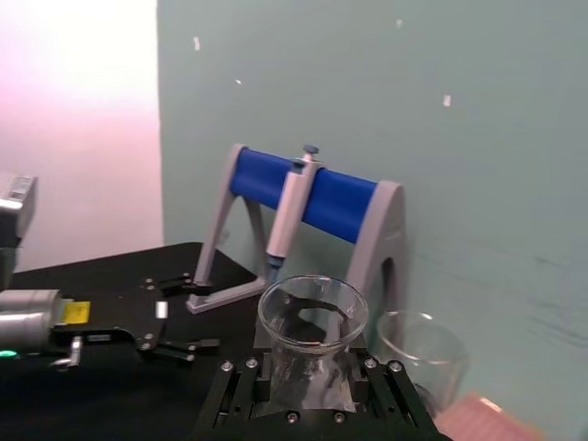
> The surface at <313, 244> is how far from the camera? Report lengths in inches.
roughly 23.7 inches
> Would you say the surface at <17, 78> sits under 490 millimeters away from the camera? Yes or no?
no
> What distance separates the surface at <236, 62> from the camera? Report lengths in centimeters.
roughly 69.0 centimeters
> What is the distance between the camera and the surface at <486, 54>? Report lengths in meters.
roughly 0.360 meters
